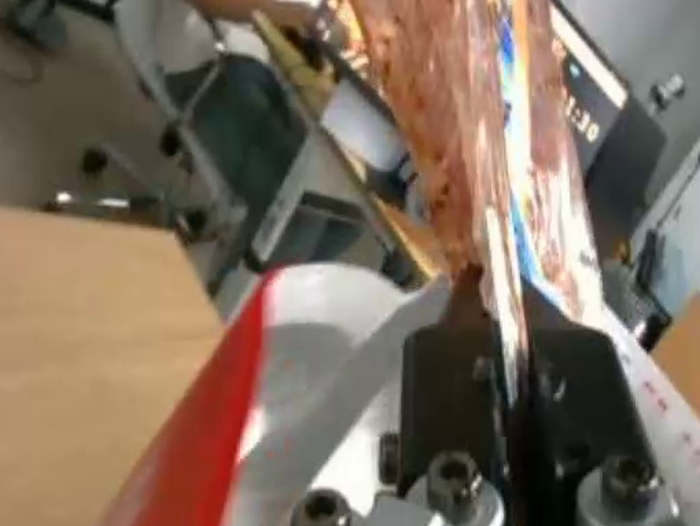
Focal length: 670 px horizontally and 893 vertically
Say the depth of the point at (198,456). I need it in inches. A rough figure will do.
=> About 8 inches
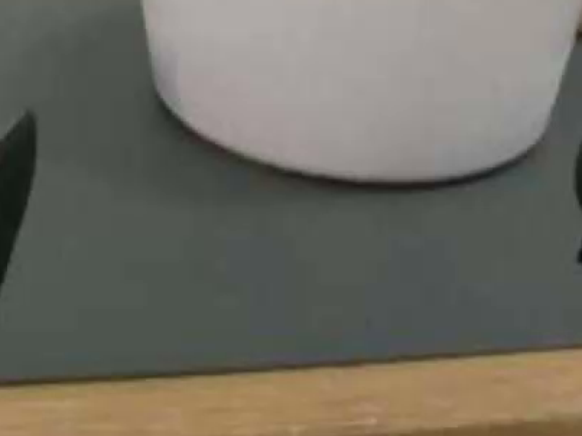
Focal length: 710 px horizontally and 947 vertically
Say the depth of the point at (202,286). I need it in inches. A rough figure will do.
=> About 9 inches
